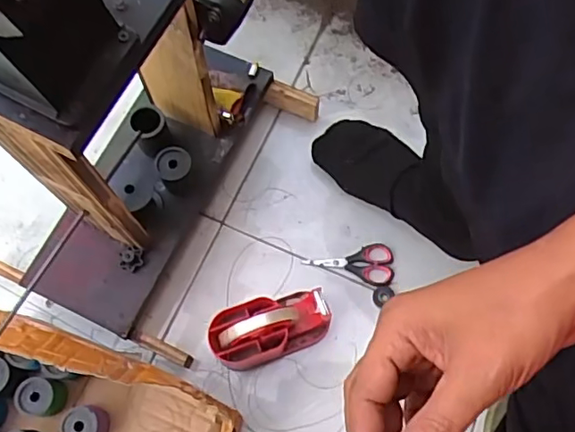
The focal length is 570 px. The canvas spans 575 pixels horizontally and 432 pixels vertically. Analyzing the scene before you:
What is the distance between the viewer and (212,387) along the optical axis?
721 mm

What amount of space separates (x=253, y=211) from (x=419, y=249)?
0.767 feet

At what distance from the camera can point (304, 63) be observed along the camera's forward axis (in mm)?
884

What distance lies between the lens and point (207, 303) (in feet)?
2.502

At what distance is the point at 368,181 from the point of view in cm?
77.0

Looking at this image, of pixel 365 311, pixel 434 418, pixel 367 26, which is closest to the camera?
pixel 434 418

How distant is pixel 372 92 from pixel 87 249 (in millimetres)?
465

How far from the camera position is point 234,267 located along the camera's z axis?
0.776m

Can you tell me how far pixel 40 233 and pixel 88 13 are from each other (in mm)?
482

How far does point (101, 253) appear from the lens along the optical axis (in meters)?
0.703

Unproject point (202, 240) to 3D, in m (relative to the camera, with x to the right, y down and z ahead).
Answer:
(-0.116, 0.034, 0.781)

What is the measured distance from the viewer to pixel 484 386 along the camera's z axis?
277 mm

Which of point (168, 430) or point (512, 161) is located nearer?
point (512, 161)

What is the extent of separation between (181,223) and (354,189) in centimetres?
23.6

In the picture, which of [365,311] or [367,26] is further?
[365,311]

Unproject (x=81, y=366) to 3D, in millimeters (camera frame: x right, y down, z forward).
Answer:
(-216, 158, 600)

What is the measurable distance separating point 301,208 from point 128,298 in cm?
26.5

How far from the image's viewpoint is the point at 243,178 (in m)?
0.817

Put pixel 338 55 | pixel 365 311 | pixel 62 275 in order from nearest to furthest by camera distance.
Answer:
pixel 62 275 → pixel 365 311 → pixel 338 55

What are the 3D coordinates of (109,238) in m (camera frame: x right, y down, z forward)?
(-0.222, 0.028, 0.713)

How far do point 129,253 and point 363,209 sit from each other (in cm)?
32.5

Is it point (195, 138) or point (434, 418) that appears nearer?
point (434, 418)

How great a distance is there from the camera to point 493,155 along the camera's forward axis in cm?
43.2
